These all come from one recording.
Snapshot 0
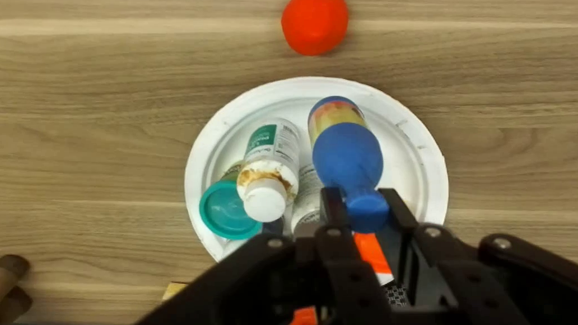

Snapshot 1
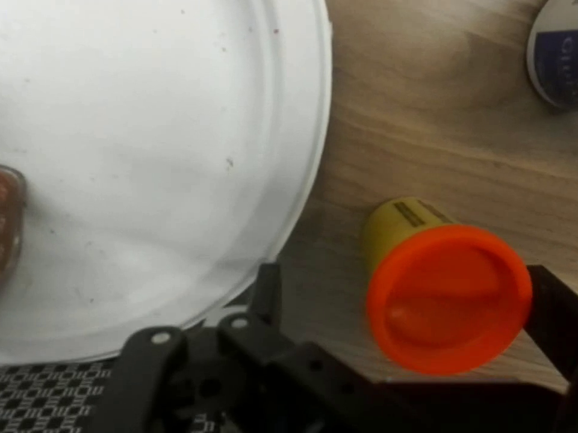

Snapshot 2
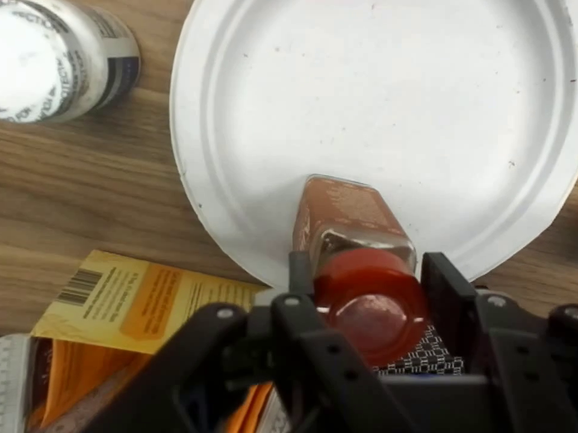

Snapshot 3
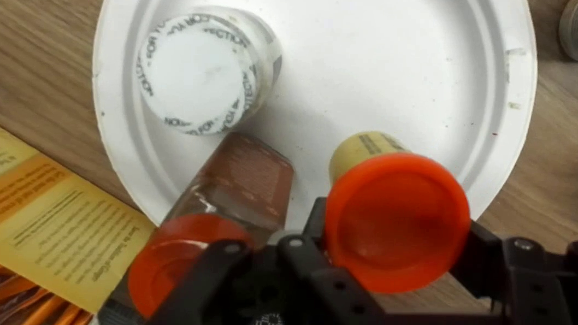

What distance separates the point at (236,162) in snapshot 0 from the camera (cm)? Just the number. 35.3
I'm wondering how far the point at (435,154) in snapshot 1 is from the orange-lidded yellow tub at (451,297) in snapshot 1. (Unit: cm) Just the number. 6.0
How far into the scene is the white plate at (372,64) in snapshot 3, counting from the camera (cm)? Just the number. 21.1
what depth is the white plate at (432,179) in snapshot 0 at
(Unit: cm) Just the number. 32.8
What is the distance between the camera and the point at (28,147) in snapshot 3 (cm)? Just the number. 23.0
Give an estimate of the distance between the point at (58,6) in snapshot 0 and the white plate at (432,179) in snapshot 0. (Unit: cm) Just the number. 31.7
